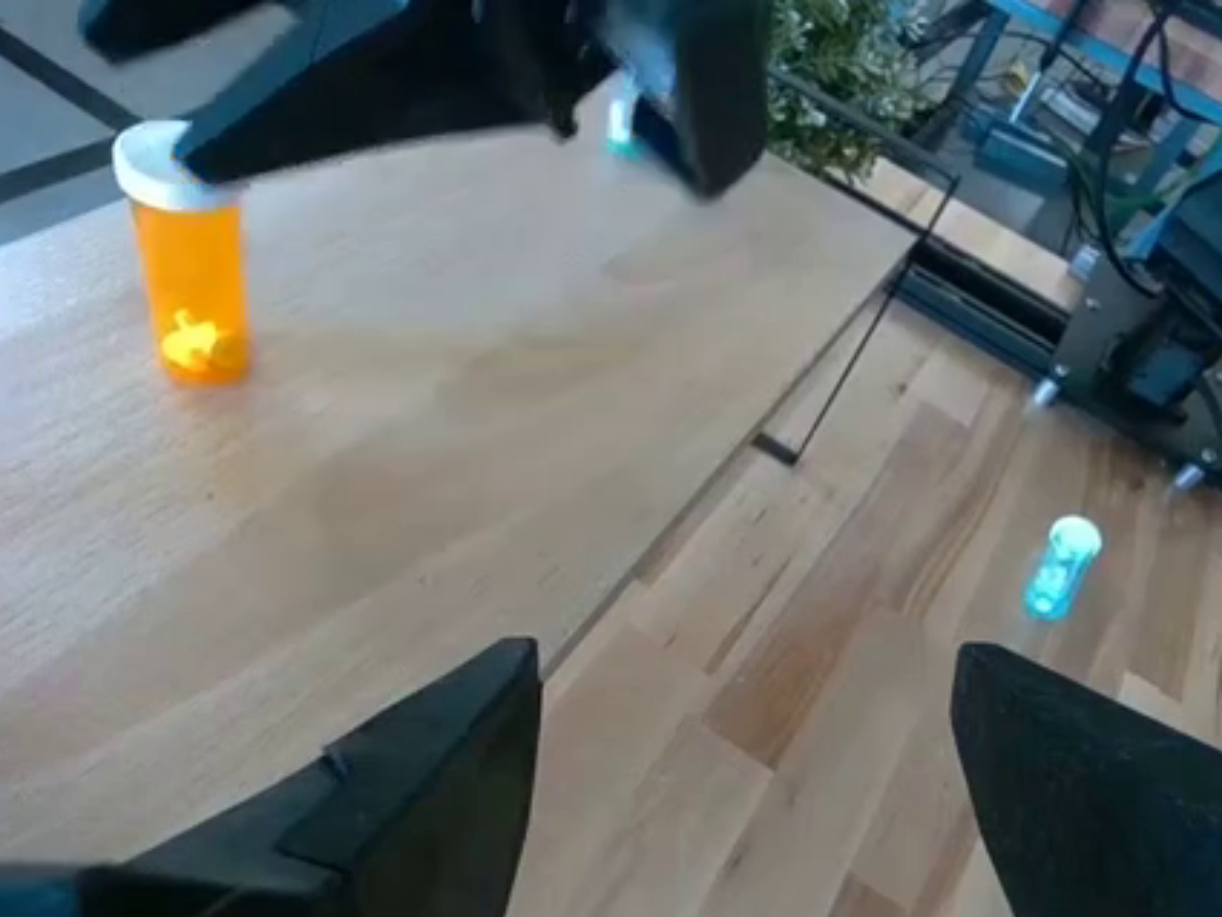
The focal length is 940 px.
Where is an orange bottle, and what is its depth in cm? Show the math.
Pixel: (188, 214)
Opposite edges: (162, 121), (223, 384)
Apparent size = sqrt((223 - 162)**2 + (384 - 121)**2) = 270 px
Physical size ~ 6.6 cm
Distance = focal length * physical size / apparent size = 940 * 6.6 / 270 = 23.0 cm
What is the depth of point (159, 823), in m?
0.180
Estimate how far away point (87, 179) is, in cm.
172.9
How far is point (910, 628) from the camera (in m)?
0.463
